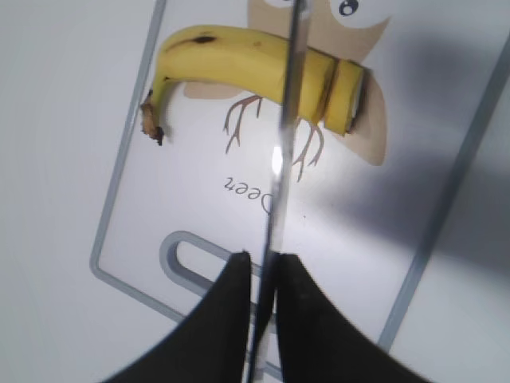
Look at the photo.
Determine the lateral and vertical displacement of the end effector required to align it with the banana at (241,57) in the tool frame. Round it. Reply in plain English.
Correction is 1 centimeter to the left and 6 centimeters up.

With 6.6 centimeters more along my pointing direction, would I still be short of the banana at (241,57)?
yes

